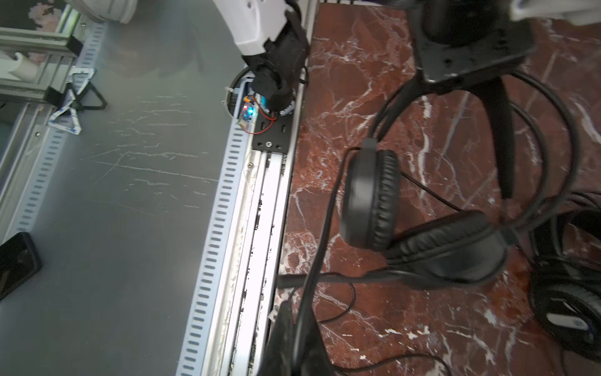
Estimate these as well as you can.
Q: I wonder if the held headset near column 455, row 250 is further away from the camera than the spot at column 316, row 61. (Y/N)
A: N
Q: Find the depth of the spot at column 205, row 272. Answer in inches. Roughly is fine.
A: 14 in
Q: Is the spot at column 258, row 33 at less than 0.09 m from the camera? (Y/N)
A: N
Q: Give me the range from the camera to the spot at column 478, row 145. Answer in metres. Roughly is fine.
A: 0.38 m
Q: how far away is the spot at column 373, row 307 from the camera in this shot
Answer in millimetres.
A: 339 mm
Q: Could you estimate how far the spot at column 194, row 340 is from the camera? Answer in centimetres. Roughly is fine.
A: 34 cm
